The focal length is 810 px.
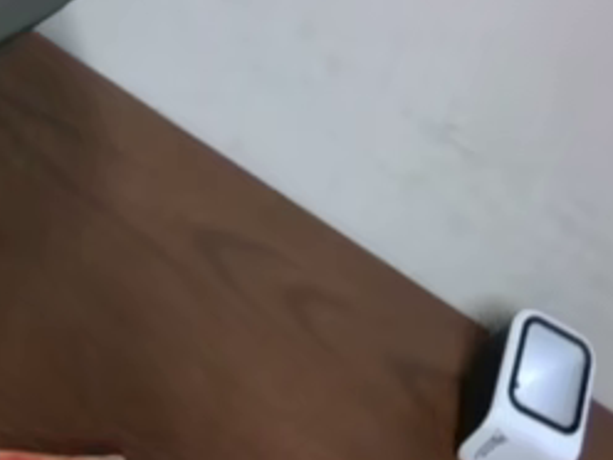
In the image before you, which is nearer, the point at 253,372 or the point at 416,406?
the point at 253,372

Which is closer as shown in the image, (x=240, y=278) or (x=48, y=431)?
(x=48, y=431)

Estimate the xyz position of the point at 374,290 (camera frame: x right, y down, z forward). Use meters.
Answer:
(0.062, 0.054, 0.714)

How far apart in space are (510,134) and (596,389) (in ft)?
0.952

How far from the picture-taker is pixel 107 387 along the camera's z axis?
536 mm

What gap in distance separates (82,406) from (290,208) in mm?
277

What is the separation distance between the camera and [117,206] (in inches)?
24.91

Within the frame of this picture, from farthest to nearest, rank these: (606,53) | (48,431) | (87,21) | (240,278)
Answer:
1. (87,21)
2. (240,278)
3. (606,53)
4. (48,431)

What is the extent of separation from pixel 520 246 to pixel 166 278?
0.302 meters

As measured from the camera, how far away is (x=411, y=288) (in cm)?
74.1

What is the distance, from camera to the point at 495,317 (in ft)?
2.446

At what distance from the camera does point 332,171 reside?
705mm

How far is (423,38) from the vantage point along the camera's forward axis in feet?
1.988

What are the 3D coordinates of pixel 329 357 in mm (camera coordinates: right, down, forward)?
(20, 102, 642)

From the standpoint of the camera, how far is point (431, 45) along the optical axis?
608mm

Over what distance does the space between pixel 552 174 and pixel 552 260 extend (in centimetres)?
9.0

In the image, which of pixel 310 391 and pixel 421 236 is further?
pixel 421 236

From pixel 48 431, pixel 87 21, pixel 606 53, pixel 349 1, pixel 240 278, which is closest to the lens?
pixel 48 431

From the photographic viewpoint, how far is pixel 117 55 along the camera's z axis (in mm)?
700

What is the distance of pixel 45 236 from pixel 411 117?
29.4 centimetres

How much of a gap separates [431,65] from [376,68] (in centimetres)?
4.3

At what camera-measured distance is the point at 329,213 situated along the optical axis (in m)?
0.732

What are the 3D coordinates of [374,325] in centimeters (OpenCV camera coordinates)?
(6.0, 8.2, 68.8)
